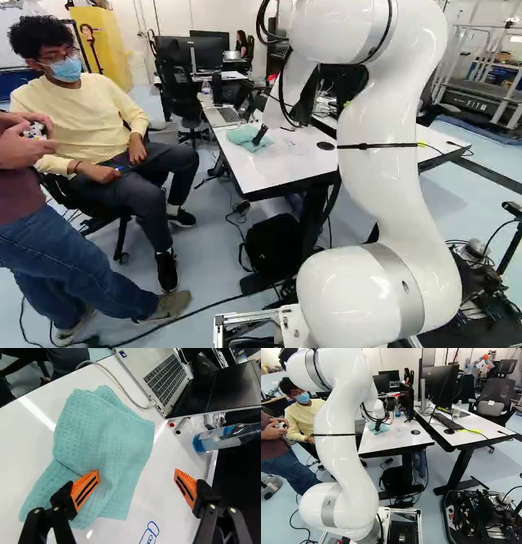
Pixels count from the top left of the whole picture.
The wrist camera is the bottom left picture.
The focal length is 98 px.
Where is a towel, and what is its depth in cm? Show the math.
Location: (106, 434)
Edge pixels: (52, 448), (136, 483)
Size in the image = sqrt((136 - 52)**2 + (483 - 448)**2) = 91 px
Actual size ~ 15.6 cm
Depth = focal length * actual size / size in the image = 98 * 15.6 / 91 = 16.8 cm
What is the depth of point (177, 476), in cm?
16.9
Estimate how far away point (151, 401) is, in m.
0.28
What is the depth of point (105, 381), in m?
0.22
